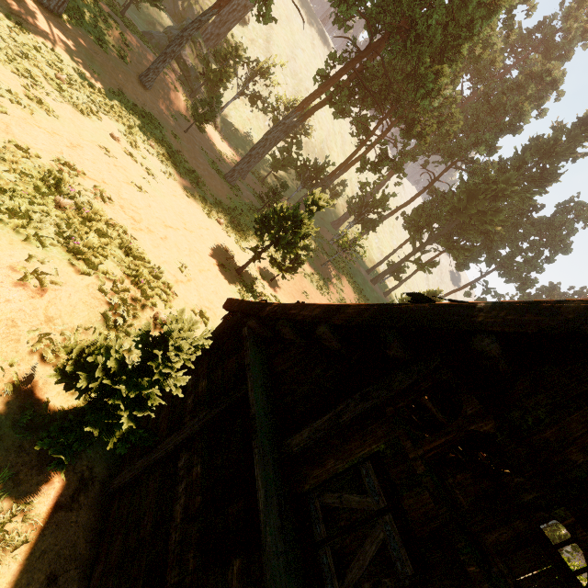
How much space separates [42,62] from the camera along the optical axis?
12.1 m

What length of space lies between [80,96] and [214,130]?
19.1 meters

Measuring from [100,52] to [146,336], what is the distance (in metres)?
19.8

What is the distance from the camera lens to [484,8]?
64.8ft

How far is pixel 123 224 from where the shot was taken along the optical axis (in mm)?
9070

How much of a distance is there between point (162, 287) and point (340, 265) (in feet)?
96.2

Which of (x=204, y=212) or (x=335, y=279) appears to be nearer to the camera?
(x=204, y=212)

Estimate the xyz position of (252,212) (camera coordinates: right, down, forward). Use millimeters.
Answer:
(-3526, -6858, 24797)

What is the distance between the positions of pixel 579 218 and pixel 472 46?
1190 inches

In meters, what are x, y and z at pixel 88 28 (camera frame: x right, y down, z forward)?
(-11.39, -14.76, 16.31)

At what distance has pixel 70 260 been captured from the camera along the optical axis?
6.59 meters

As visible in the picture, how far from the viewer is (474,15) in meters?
19.0

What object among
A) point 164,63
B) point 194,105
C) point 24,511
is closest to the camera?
point 24,511

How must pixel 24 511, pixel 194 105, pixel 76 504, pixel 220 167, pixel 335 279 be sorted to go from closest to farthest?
pixel 24 511
pixel 76 504
pixel 194 105
pixel 220 167
pixel 335 279

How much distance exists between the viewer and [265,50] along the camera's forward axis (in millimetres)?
48562

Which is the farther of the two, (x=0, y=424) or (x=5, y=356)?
(x=5, y=356)

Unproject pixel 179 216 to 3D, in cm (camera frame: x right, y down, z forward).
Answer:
(-562, -381, 1444)

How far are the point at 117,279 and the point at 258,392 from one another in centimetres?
523

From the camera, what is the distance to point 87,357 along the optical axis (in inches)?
163

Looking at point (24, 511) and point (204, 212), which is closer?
point (24, 511)

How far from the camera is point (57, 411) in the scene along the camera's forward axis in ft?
18.3

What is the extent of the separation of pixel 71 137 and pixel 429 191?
148 feet

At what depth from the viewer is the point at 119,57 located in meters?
17.7
